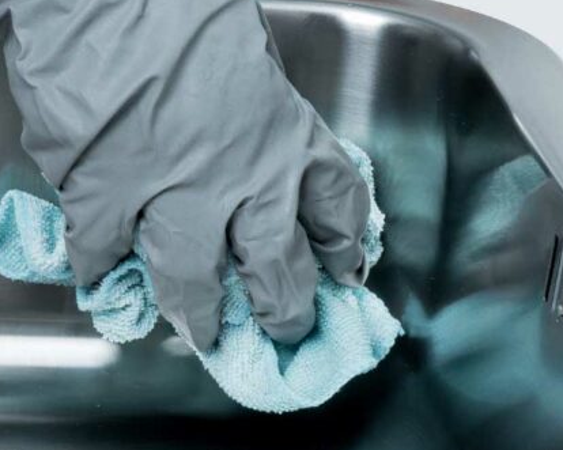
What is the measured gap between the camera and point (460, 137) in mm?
894

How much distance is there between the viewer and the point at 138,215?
2.48 feet

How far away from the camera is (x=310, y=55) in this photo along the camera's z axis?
36.5 inches

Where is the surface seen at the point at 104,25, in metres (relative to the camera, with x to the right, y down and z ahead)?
(-0.08, -0.09, 0.76)

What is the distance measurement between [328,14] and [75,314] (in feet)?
0.72

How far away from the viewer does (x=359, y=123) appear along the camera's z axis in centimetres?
94

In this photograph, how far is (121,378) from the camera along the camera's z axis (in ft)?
2.99

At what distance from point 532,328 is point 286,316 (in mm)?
121

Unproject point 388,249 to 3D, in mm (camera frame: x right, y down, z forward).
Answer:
(60, 14, 931)

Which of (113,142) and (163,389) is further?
(163,389)

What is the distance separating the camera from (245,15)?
0.77 metres

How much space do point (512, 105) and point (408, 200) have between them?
0.39ft

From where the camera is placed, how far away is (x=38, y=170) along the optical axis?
3.04ft

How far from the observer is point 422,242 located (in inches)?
36.4

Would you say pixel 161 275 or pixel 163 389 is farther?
pixel 163 389

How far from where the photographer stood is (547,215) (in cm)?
78

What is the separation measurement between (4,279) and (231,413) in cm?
15

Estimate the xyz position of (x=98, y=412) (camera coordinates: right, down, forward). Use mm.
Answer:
(-98, 101, 891)

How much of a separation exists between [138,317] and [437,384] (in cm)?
17

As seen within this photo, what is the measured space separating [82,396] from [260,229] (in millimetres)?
208
